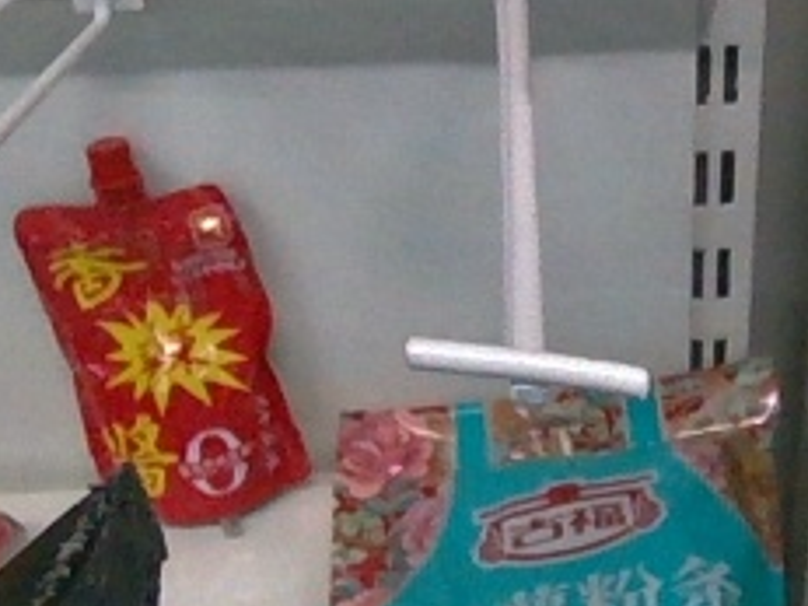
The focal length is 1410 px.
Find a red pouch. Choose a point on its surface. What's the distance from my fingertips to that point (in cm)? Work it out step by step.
Where the fingertips would meet: pixel (723, 543), depth ≈ 10.0 cm
Red pouch: pixel (155, 295), depth ≈ 58.9 cm
Forward = object depth − fingertip depth = 58.9 − 10.0 = 48.9 cm
Right of the fingertips ≈ -19.5 cm
Down from the fingertips ≈ 0.7 cm
Distance = √(forward² + right² + down²) = √(48.9² + (-19.5)² + 0.7²) = 52.6 cm
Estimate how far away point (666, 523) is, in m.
0.553
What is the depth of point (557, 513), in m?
0.568
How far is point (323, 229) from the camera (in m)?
0.595
